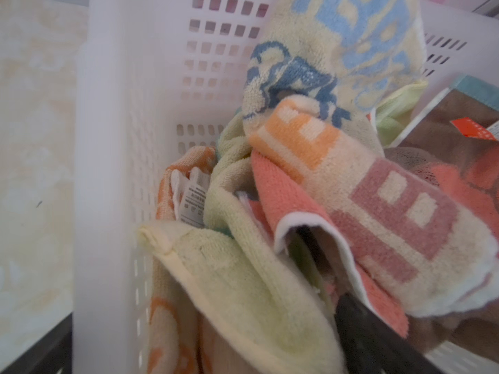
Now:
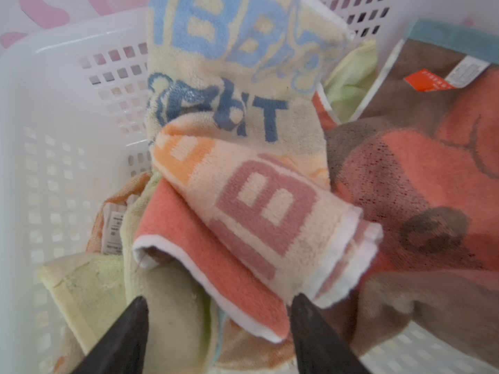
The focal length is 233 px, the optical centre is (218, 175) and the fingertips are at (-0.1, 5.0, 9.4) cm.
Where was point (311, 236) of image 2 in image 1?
[464, 244]
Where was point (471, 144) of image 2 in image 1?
[493, 190]
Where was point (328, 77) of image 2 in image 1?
[380, 102]
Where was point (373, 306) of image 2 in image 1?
[425, 320]
